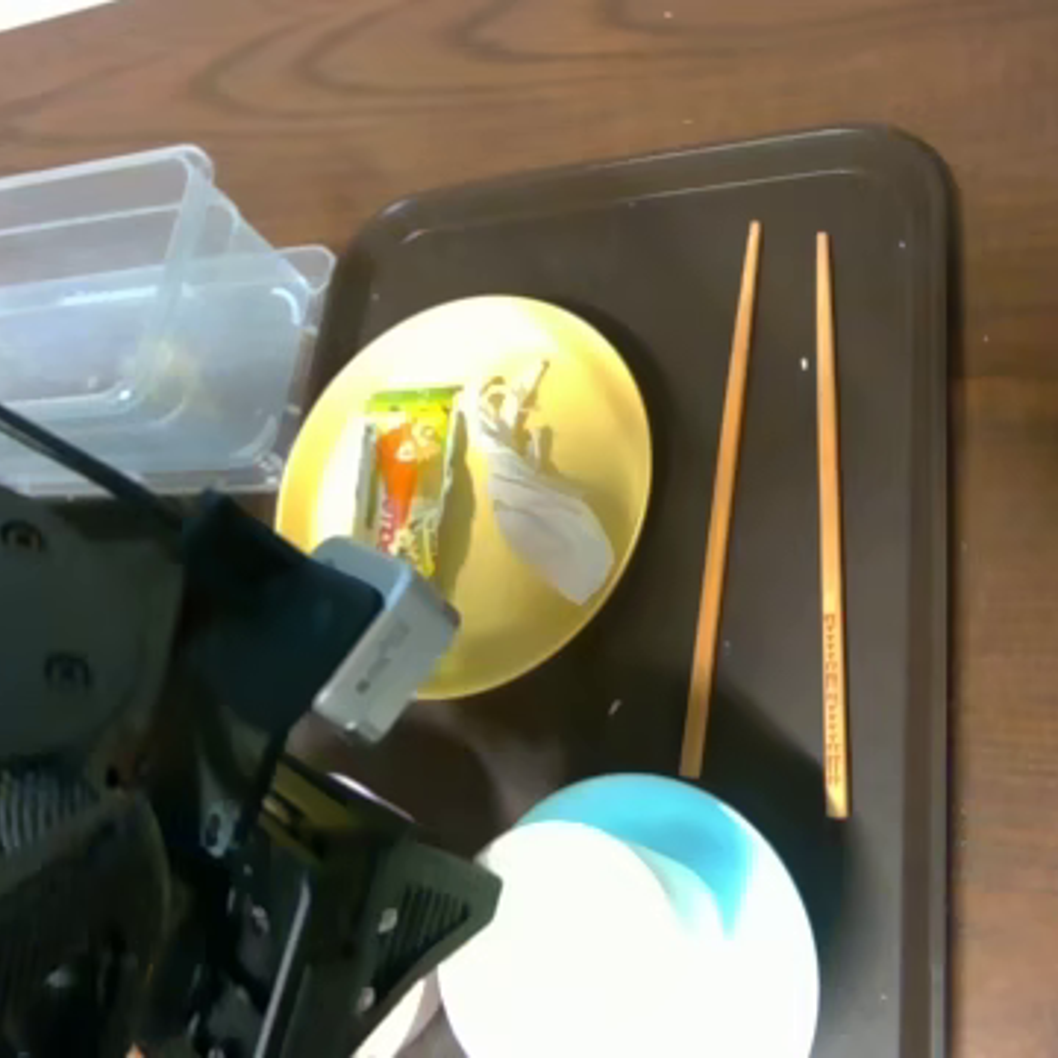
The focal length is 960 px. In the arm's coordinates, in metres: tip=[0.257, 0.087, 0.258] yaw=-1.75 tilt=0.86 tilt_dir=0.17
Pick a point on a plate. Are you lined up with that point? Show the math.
Plate: at (477, 339)
Where the gripper would land if lowered straight down: (886, 881)
Error right in the picture ≈ -0.160 m
Error up in the picture ≈ 0.236 m
Picture right, in the arm's axes = (cos(yaw), sin(yaw)) = (cos(-1.75), sin(-1.75)) = (-0.178, -0.984)
Picture up, in the arm's axes = (-sin(yaw), cos(yaw)) = (0.984, -0.178)
Move = error right × picture right + error up × picture up = -0.160 × (-0.178, -0.984) + 0.236 × (0.984, -0.178) = (0.261, 0.115) m
Target = tip + move = (0.257, 0.087) + (0.261, 0.115) = (0.518, 0.202) m
Distance to move = √(0.261² + 0.115²) = 0.285 m
Lined up (within 0.02 m)? 0.285 ≥ 0.02, so no
